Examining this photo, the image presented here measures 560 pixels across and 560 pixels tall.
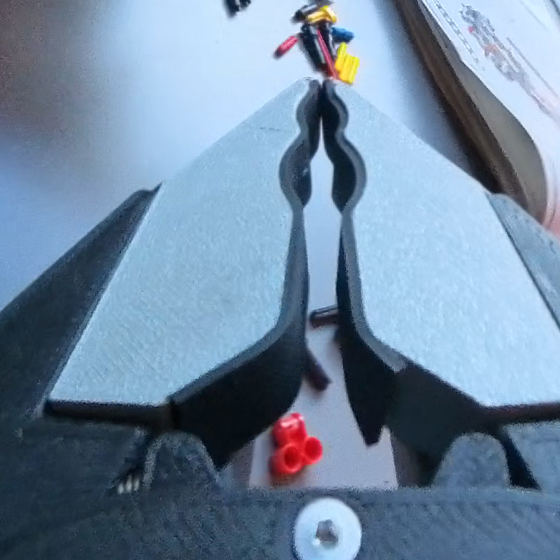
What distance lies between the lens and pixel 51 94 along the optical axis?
0.644ft

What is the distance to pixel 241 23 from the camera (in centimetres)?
25.6

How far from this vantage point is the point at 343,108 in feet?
0.375

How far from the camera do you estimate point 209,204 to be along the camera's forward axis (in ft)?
0.309

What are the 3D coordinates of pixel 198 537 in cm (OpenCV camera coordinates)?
(-0.7, 2.1, 5.7)

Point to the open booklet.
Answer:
[514,69]

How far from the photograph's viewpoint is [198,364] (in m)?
0.074

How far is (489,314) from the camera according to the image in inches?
3.00

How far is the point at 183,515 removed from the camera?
58 mm

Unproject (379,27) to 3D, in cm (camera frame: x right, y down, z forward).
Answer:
(6.0, -15.1, 31.5)

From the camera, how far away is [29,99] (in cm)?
19.2
